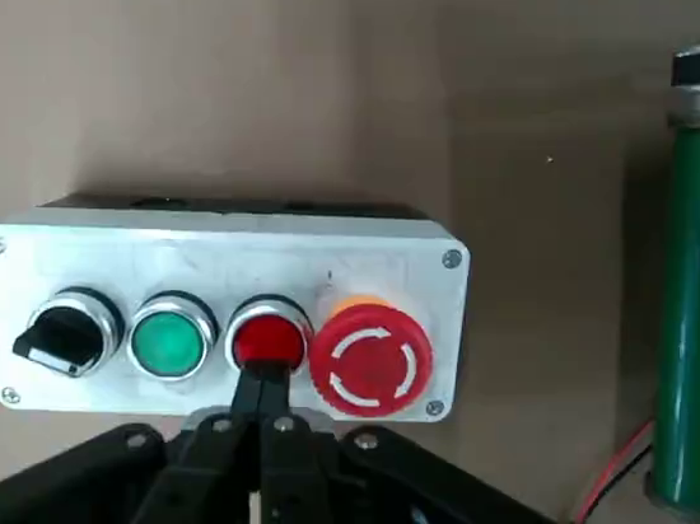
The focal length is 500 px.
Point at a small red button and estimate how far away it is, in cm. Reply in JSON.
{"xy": [267, 341], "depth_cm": 16.3}
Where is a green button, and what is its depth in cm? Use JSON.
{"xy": [171, 341], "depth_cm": 16.3}
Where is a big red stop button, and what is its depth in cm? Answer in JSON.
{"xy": [371, 358], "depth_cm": 15.4}
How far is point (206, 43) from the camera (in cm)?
21.6
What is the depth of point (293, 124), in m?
0.224
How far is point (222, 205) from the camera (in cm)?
22.1
